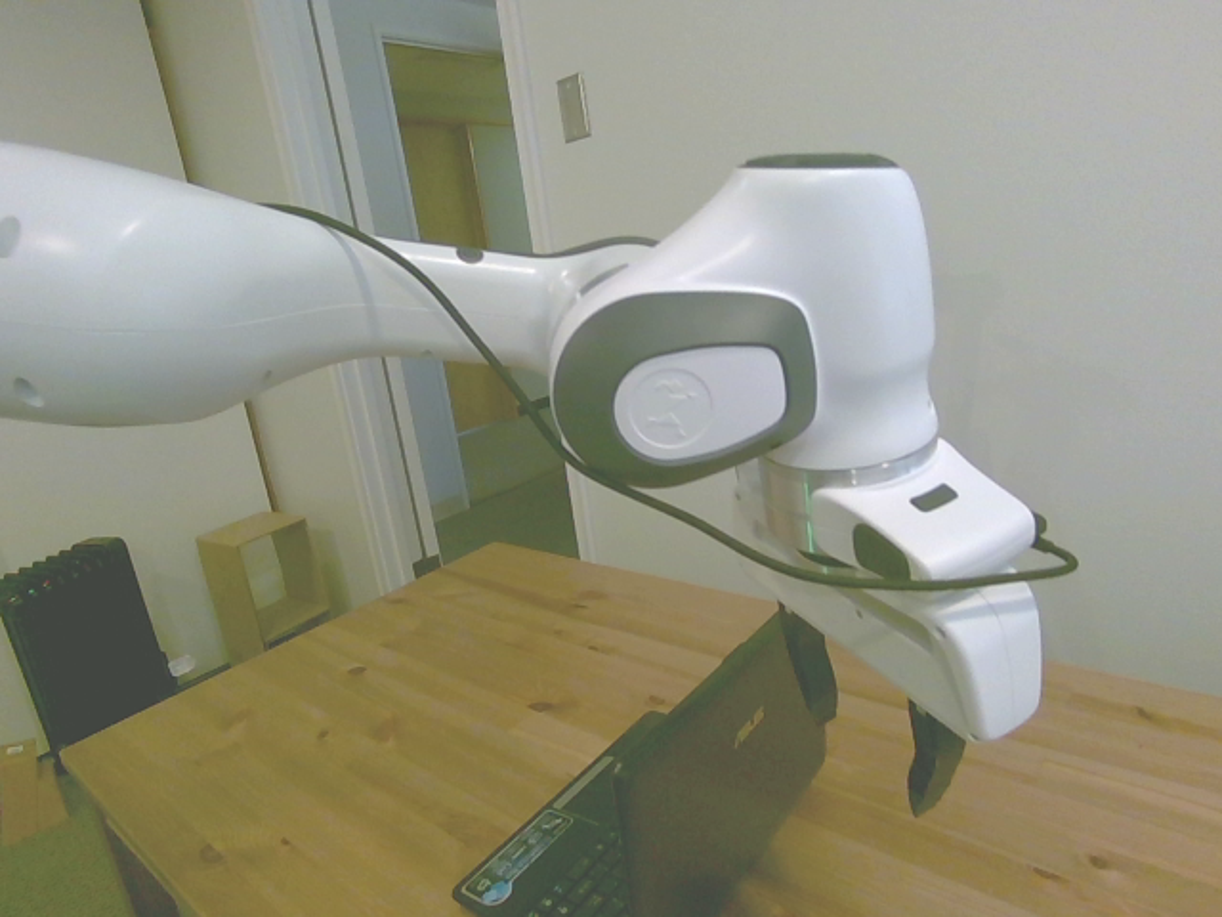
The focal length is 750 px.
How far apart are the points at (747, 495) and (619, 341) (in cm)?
18.3
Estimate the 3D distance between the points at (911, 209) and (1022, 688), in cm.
20.3
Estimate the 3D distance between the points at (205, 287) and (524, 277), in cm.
15.8
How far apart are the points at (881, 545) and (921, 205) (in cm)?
14.0
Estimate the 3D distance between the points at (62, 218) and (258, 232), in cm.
7.2
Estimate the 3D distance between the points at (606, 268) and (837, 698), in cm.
31.9
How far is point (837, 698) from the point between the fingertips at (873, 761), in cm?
4.4
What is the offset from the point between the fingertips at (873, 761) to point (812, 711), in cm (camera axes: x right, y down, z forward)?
-3.0, -2.1, 2.6
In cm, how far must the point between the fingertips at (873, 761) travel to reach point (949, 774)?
6.1
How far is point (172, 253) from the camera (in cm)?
27.8
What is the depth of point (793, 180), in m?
0.29
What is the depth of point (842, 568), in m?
0.36
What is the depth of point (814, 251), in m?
0.29
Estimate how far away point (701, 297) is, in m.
0.29
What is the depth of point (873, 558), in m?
0.32
